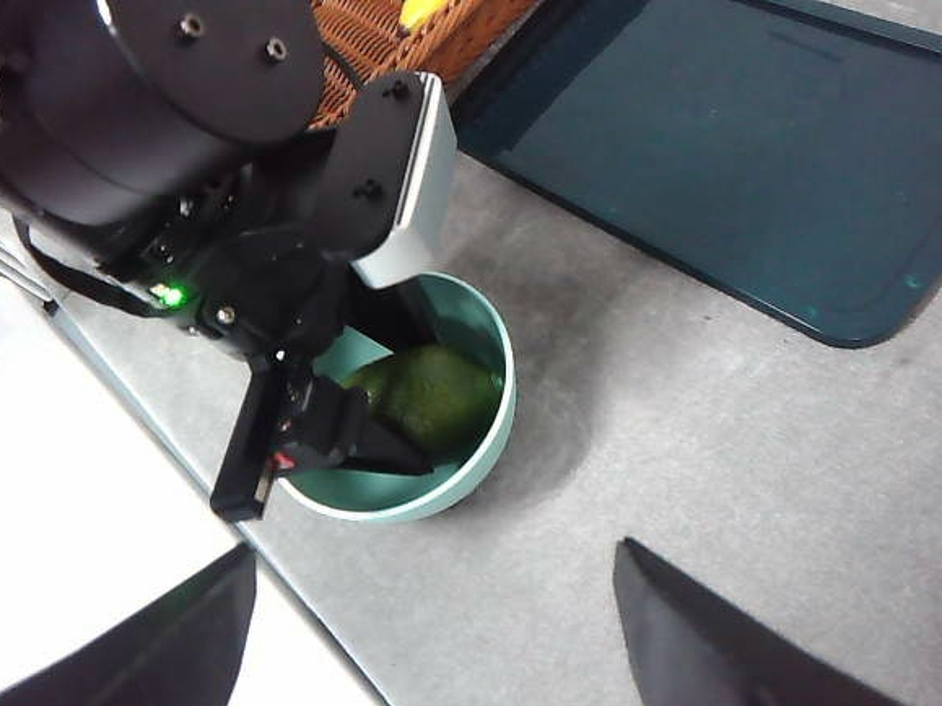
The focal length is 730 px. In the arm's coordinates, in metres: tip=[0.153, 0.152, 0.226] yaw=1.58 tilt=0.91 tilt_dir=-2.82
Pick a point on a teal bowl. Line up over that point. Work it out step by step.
Teal bowl: at (466, 321)
Where the gripper would land: (616, 686)
Offset right in the picture ≈ -0.044 m
Offset up in the picture ≈ 0.148 m
Picture right, in the arm's axes = (cos(yaw), sin(yaw)) = (cos(1.58), sin(1.58)) = (-0.009, 1.000)
Picture up, in the arm's axes = (-sin(yaw), cos(yaw)) = (-1.000, -0.009)
Move = offset right * picture right + offset up * picture up = -0.044 * (-0.009, 1.000) + 0.148 * (-1.000, -0.009) = (-0.148, -0.045) m
Goal = tip + move = (0.153, 0.152) + (-0.148, -0.045) = (0.005, 0.107) m
Distance to move = sqrt((-0.148)^2 + (-0.045)^2) = 0.155 m
Lined up already (within 0.02 m)? 0.155 >= 0.02, so no
